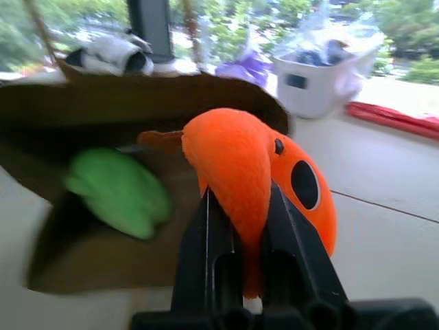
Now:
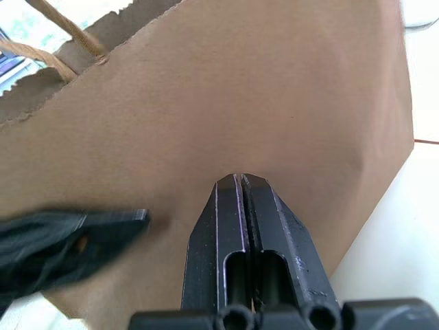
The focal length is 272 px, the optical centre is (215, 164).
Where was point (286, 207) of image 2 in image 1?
on the gripper
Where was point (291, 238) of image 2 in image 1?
on the gripper
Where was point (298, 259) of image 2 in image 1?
on the gripper
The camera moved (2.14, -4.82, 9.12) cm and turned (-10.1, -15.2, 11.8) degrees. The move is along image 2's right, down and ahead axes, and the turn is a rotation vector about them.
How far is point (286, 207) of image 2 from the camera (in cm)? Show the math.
In image 1: it moves with the camera, so can't triangulate
Depth by eye ≈ 7.3 cm
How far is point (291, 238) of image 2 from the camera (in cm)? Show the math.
In image 1: it moves with the camera, so can't triangulate
Depth by eye ≈ 6.4 cm
